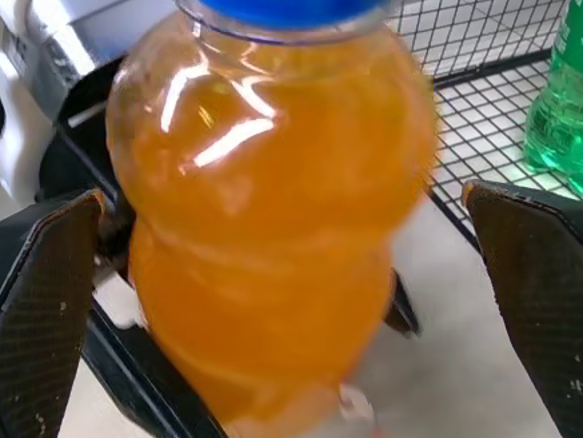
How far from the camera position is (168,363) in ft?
0.36

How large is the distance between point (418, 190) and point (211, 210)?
3.8 centimetres

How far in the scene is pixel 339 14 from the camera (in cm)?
6.2

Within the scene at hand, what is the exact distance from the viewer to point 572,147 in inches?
10.59

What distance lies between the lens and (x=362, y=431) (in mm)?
197

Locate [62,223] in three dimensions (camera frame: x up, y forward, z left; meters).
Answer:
(-0.001, 0.077, 0.035)

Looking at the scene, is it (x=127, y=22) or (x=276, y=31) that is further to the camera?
(x=127, y=22)

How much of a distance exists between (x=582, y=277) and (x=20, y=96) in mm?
109

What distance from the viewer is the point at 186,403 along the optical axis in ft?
0.36

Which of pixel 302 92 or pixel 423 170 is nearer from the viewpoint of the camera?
pixel 302 92

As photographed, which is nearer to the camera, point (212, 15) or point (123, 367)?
point (212, 15)

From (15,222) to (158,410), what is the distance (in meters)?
0.05

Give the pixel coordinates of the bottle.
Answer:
[268, 222]

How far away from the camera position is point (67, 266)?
0.08m

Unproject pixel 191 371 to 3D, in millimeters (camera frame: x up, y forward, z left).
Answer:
(-31, 108, 20)

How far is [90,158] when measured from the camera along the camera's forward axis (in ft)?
0.38

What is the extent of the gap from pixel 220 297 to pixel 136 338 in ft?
0.09

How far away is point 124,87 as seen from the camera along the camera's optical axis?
0.09 m
